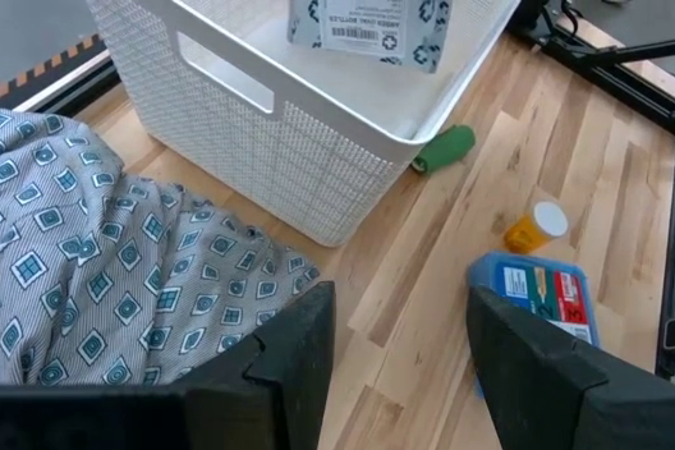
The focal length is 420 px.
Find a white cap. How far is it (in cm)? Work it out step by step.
Position in the image: (547, 212)
Endpoints: (536, 203), (564, 231)
Apparent size = √((564 - 536)² + (231 - 203)²) = 40 px
Physical size ≈ 4.5 cm
Distance from the camera = focal length · physical size / apparent size = 420 · 4.5 / 40 = 47.2 cm
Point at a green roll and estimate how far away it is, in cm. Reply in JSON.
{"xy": [450, 145], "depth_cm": 53.9}
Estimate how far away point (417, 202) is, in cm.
51.5
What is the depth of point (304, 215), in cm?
40.7
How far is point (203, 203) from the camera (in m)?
0.401
